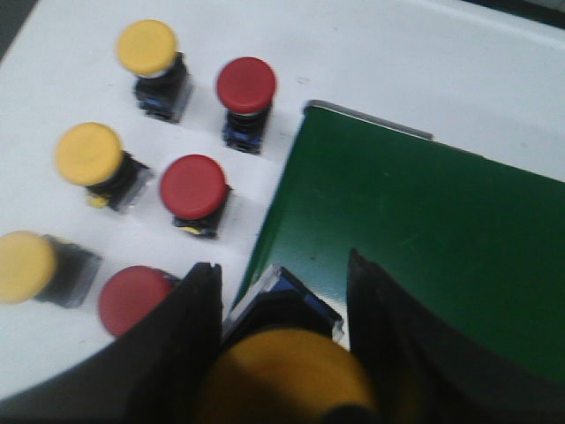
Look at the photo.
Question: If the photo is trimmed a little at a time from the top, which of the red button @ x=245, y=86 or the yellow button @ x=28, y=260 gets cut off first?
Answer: The red button.

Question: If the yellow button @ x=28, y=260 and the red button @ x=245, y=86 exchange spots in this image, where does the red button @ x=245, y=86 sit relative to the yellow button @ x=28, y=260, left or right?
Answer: Left.

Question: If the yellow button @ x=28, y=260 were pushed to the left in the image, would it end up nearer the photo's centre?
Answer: No.

